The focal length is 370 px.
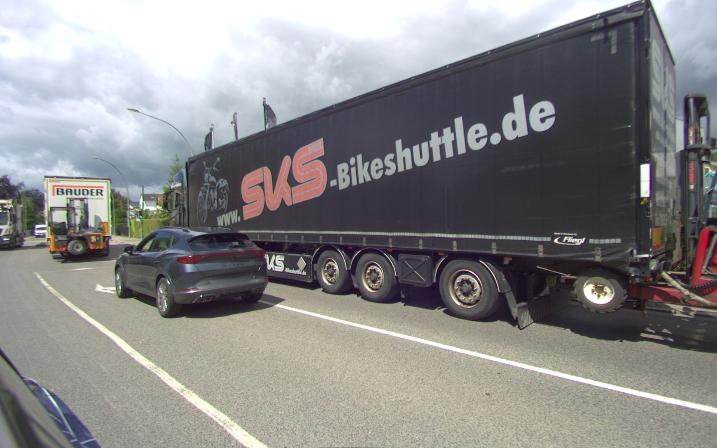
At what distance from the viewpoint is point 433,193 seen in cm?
608

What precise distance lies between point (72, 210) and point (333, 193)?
15.5 m

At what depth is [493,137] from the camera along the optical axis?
540cm

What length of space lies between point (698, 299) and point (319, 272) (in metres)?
6.34

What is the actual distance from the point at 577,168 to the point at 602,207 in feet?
1.77

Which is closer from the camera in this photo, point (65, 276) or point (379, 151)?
point (379, 151)

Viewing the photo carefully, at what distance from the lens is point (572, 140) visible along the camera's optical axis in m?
4.65

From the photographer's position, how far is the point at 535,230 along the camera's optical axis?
4977 millimetres

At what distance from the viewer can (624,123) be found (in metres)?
4.35

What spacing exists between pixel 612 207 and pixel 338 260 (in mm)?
4951

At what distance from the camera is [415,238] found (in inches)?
254

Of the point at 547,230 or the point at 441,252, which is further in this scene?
the point at 441,252

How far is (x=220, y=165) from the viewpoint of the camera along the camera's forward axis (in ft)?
38.7

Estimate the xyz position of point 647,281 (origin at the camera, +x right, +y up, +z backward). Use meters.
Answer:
(3.46, -0.67, -4.37)

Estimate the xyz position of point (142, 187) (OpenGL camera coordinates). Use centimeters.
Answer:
(-2773, 457, -4907)

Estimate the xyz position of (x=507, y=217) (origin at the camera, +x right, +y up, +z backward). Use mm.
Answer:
(2197, 68, -5294)

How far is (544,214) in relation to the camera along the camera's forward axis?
492 cm

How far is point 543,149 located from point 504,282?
6.11ft

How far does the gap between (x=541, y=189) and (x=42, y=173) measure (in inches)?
790

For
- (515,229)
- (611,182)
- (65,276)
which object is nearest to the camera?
(611,182)

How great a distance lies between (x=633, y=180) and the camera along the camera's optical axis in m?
4.23

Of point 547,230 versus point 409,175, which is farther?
point 409,175

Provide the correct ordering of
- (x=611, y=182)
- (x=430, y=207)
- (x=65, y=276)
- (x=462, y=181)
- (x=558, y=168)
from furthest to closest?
(x=65, y=276)
(x=430, y=207)
(x=462, y=181)
(x=558, y=168)
(x=611, y=182)
